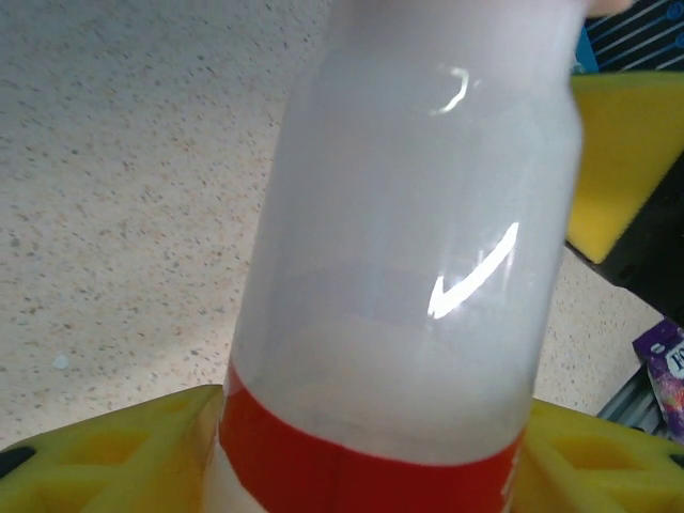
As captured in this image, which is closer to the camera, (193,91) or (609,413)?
(193,91)

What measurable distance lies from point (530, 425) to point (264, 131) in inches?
11.31

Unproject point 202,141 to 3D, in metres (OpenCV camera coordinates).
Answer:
(-0.097, -0.080, 0.290)

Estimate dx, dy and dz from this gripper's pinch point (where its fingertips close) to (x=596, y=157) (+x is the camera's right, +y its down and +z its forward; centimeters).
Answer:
(6.8, -6.1, 1.9)

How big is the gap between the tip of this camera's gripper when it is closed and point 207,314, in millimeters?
204

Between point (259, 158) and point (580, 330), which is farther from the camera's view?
point (580, 330)

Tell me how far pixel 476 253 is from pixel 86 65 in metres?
0.294

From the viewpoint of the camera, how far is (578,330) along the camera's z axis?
18.51 inches

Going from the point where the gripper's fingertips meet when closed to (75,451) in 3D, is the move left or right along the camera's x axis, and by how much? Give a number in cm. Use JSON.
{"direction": "left", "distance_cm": 4.3}

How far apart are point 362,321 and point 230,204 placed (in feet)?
0.825

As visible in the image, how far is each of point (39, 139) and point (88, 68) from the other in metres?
0.056

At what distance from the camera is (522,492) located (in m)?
0.067

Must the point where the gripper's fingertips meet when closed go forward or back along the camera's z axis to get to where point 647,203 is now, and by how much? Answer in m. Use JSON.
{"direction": "forward", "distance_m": 0.029}

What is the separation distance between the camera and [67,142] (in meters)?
0.249

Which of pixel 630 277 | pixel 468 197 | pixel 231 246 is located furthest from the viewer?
pixel 231 246

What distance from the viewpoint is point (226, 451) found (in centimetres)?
7.0

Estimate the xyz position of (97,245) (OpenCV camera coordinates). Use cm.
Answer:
(-14.8, -0.6, 25.0)

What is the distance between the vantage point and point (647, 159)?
114 mm

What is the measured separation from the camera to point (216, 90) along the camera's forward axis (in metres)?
0.300

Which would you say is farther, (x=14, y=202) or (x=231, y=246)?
(x=231, y=246)

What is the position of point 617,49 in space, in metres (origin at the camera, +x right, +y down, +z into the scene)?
(0.381, -0.286, 0.570)

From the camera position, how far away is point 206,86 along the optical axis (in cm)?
29.6

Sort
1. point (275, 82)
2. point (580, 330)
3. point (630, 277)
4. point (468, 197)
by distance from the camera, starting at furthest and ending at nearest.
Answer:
1. point (580, 330)
2. point (275, 82)
3. point (630, 277)
4. point (468, 197)

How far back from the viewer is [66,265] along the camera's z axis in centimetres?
24.1

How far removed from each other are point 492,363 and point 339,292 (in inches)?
1.01

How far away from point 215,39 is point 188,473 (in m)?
0.313

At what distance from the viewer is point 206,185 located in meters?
0.287
